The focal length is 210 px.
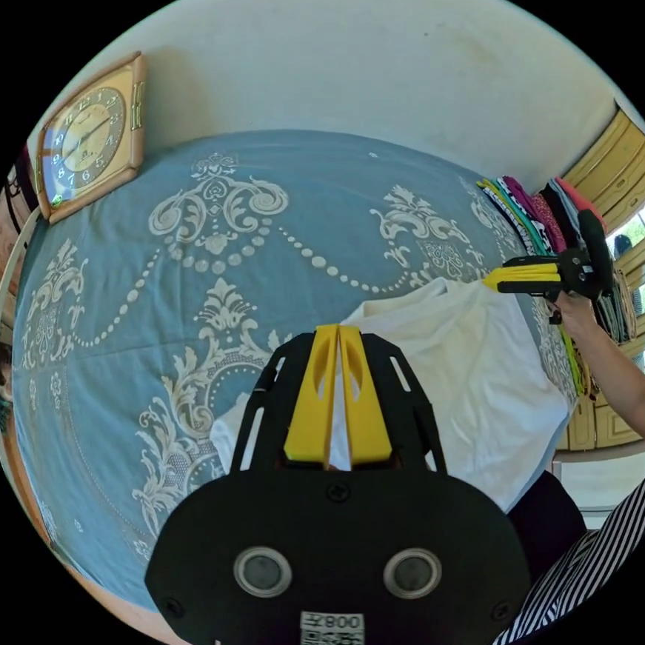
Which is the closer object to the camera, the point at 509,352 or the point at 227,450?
the point at 227,450

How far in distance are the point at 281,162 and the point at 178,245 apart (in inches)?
11.22

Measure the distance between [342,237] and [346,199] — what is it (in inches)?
4.18

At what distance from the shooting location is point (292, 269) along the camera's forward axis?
28.7 cm

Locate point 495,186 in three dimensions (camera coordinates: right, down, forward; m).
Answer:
(0.665, -0.553, 0.536)

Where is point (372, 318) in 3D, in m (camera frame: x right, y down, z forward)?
(0.061, -0.006, 0.253)

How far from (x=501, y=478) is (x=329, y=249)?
0.480 metres

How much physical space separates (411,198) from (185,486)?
0.652 metres

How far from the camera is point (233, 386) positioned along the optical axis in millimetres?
218

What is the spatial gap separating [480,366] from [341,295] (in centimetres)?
25.6

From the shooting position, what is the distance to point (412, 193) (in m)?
0.426

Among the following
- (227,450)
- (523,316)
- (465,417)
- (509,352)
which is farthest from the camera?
(523,316)

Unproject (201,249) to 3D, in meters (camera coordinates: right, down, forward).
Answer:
(-0.183, -0.110, 0.274)

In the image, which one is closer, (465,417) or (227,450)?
(227,450)

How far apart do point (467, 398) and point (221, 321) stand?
36.0cm

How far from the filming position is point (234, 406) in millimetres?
207

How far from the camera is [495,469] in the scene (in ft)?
0.679

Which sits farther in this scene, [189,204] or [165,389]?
[189,204]

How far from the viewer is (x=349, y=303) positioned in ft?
0.928

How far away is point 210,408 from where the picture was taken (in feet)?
0.665

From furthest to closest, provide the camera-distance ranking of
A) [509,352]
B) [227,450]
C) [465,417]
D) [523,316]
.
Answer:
[523,316] > [509,352] > [465,417] > [227,450]

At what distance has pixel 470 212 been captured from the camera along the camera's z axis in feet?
1.560

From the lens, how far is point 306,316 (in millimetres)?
265
